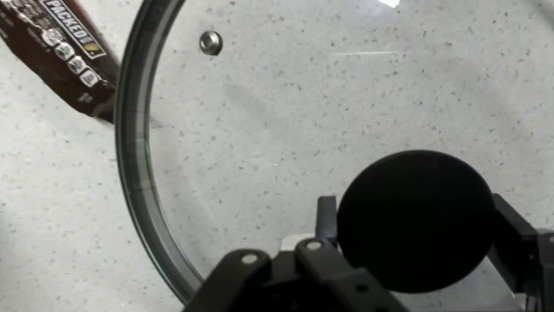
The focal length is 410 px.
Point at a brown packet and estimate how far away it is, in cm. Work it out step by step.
Position in the image: (45, 27)
Opposite edges: (24, 62), (87, 15)
Size in pixels = √((87 - 24)² + (62 - 15)²) = 79 px
True size ≈ 4.0 cm
Depth = focal length × true size / size in pixels = 410 × 4.0 / 79 = 20.8 cm
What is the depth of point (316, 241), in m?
0.126
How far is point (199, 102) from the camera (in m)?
0.245
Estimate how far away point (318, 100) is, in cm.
24.3
